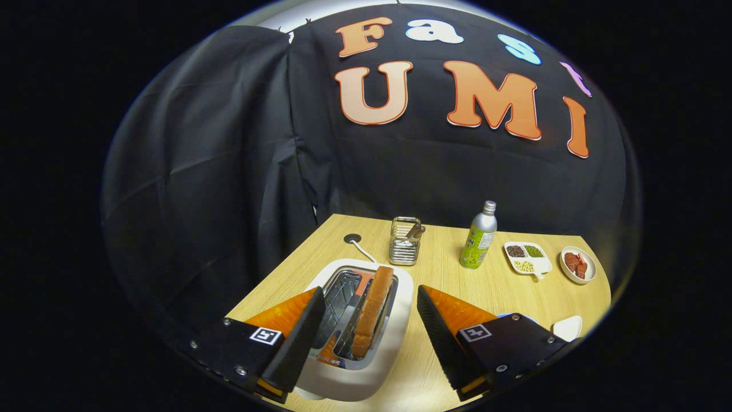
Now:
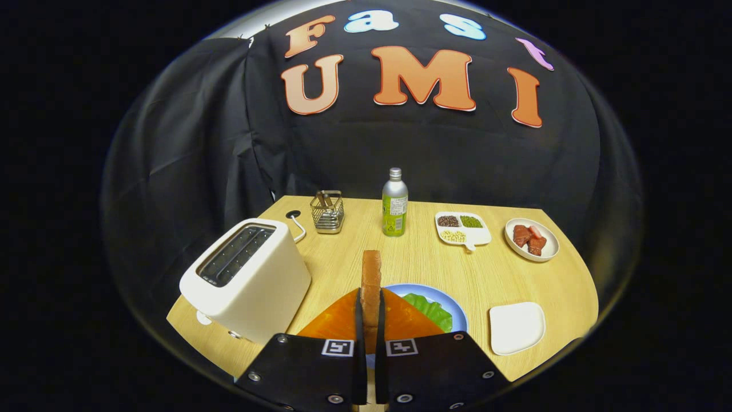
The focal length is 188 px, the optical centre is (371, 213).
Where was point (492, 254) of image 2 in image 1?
[552, 280]
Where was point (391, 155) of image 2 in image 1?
[457, 179]
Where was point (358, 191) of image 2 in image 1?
[419, 215]
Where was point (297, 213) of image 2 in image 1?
[357, 237]
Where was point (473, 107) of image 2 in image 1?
[539, 137]
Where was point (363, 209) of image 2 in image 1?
[431, 237]
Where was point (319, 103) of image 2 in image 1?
[384, 113]
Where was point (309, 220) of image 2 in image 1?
[377, 247]
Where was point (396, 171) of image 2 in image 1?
[491, 205]
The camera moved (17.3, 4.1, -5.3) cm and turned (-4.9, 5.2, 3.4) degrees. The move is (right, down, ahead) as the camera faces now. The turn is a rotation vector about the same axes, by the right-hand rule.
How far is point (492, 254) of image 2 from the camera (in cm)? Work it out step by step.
In image 1: (552, 280)
Lens distortion: too large to triangulate
Depth ≈ 41.2 cm
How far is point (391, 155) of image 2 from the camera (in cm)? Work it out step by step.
In image 1: (457, 179)
Lens distortion: too large to triangulate
Depth ≈ 68.9 cm
